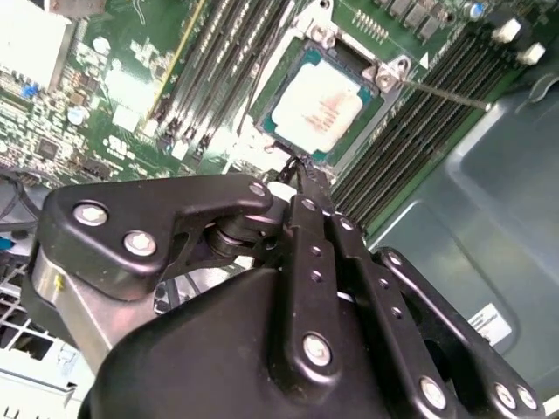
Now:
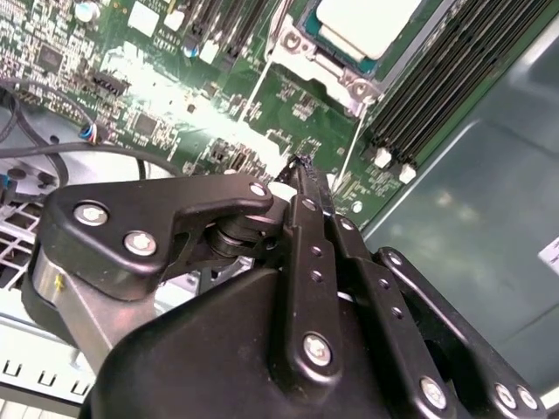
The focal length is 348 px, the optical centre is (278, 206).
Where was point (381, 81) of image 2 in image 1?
[333, 166]
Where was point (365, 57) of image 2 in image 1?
[316, 150]
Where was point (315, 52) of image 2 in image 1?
[273, 146]
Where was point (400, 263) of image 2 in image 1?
on the gripper
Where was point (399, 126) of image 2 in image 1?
[352, 202]
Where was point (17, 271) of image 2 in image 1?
[17, 330]
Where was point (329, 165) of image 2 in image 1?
hidden
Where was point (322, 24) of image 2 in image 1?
[277, 125]
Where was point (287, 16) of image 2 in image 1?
[248, 117]
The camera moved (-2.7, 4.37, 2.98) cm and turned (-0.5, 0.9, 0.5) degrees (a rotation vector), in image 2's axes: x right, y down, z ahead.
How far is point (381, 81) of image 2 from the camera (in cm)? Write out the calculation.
In image 1: (333, 166)
Lens distortion: small
Corrected for the turn = (333, 166) rotated by (0.5, -0.9, -0.5) degrees = (327, 163)
Shift in y = 163 - 81 = 82 px
Pixels from centre = 163 - 206 = -43 px
Depth = (focal length * move down - pixels from centre * move ahead) / shift = (348 * 4.37 - (-43) * 2.98) / 82 = (1520.76 - (-128.14)) / 82 = 1648.9 / 82 = 20.1 cm
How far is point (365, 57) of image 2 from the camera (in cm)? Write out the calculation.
In image 1: (316, 150)
Lens distortion: small
Corrected for the turn = (316, 150) rotated by (0.5, -0.9, -0.5) degrees = (310, 147)
Shift in y = 147 - 57 = 90 px
Pixels from centre = 147 - 206 = -59 px
Depth = (focal length * move down - pixels from centre * move ahead) / shift = (348 * 4.37 - (-59) * 2.98) / 90 = (1520.76 - (-175.82)) / 90 = 1696.58 / 90 = 18.9 cm
